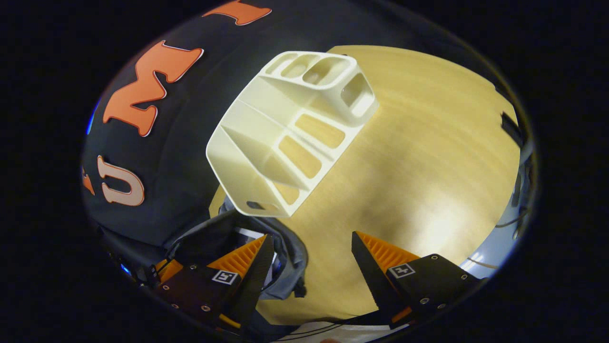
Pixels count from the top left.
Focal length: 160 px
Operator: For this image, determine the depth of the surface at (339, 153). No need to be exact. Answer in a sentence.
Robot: The z-distance from the camera to the surface at (339, 153) is 29 cm.
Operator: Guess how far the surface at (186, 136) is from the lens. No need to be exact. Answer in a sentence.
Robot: The image puts the surface at (186, 136) at a depth of 40 cm.
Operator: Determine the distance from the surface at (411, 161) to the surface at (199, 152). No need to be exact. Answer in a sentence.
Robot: The vector from the surface at (411, 161) to the surface at (199, 152) has a length of 64 cm.
